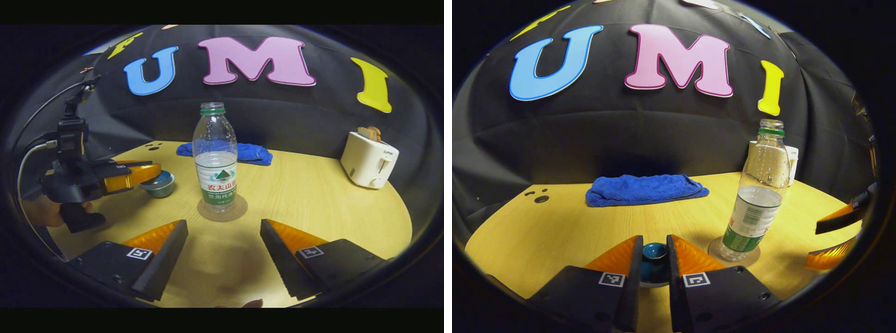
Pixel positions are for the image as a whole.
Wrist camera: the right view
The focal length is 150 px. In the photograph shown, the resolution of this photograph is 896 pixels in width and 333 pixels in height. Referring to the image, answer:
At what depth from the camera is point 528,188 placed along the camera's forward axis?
34.8 cm

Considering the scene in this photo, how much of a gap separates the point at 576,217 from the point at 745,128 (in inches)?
24.98

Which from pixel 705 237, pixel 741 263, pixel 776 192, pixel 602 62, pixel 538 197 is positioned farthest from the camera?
pixel 538 197

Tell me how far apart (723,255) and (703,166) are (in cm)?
39.4

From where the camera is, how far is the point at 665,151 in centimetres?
46.2

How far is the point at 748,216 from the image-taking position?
14.5 centimetres

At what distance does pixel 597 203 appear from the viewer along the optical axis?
0.325m

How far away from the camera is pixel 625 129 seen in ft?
1.275

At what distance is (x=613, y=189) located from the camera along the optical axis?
0.388 metres

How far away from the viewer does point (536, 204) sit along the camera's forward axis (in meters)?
0.271

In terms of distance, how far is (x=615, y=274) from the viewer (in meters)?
0.060

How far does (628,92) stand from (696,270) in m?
0.428

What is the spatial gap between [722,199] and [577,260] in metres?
0.378

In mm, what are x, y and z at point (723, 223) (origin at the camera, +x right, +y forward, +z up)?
(111, 284, -139)

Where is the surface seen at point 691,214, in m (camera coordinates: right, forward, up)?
(0.043, 0.323, -0.125)

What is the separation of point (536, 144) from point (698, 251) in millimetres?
524

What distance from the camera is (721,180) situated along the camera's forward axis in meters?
0.524

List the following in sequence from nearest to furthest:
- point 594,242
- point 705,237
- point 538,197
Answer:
1. point 594,242
2. point 705,237
3. point 538,197

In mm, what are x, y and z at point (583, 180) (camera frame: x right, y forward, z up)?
(-310, 439, -54)

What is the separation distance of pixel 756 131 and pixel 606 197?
24.00 inches

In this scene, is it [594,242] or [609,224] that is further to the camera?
[609,224]

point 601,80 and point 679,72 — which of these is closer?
point 601,80
